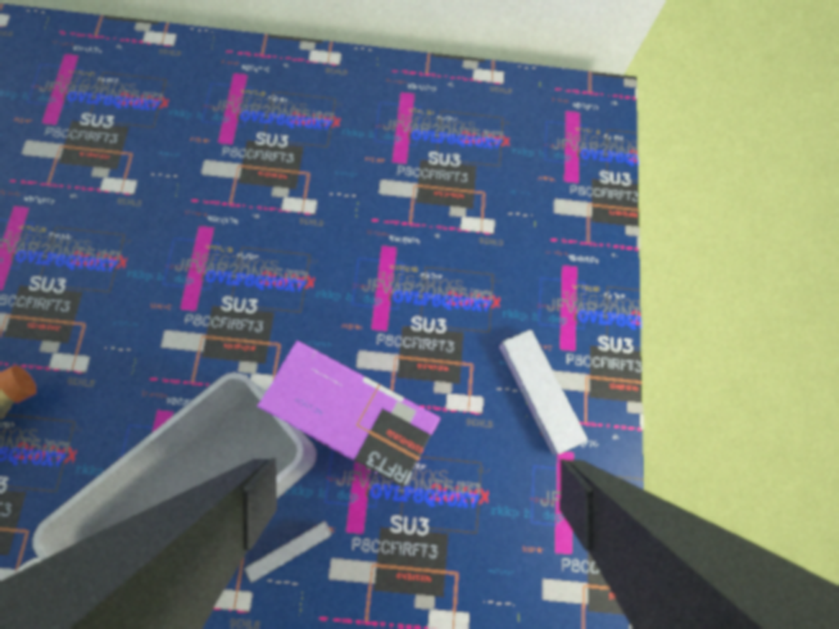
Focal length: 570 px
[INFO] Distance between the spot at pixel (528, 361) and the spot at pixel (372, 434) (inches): 11
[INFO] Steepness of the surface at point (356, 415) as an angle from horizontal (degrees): 0
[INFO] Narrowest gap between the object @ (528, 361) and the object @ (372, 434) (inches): 5
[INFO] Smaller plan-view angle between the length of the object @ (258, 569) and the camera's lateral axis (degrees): 30
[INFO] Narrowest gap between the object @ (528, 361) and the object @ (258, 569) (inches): 9
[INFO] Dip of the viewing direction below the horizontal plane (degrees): 73
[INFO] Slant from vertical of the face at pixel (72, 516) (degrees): 1
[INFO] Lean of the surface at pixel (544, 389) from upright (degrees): 90
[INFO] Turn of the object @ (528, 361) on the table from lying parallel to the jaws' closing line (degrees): 66
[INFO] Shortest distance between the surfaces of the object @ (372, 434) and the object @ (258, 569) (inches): 2
